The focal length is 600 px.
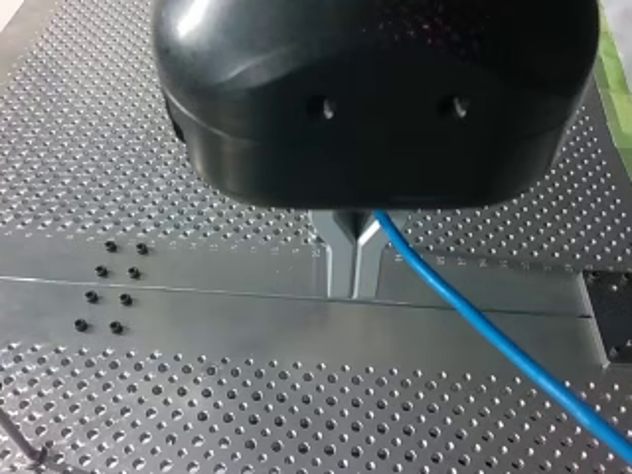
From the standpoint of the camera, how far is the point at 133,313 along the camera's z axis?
52.5 cm

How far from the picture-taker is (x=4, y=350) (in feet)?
1.627

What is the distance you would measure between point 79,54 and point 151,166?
252 mm

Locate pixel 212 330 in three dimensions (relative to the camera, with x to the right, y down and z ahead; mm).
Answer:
(-90, 81, 515)

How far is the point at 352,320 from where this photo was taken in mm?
526

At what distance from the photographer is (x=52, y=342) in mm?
502

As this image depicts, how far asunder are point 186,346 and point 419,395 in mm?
198

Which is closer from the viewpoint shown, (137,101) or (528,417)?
(528,417)

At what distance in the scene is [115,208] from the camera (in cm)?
61.0

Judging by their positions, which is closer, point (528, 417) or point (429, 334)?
point (528, 417)

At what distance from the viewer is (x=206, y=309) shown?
530 mm

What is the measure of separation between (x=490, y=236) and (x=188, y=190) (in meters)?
0.313

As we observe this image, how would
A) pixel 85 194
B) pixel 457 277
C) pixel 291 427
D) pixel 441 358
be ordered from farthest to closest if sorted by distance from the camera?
1. pixel 85 194
2. pixel 457 277
3. pixel 441 358
4. pixel 291 427

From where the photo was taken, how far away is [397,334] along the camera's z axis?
51.8cm

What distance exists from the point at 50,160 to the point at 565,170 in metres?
0.563

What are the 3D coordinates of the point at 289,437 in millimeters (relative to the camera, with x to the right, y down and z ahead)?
(-21, 155, 458)

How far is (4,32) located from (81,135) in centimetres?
26.5

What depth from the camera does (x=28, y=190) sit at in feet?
2.044

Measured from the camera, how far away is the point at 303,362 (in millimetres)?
497

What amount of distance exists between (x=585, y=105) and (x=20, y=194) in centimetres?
65.7

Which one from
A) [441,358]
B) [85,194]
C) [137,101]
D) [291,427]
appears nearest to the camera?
[291,427]

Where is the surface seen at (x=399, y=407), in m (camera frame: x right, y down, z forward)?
(0.066, 0.135, 0.472)

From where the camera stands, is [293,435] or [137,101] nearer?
[293,435]
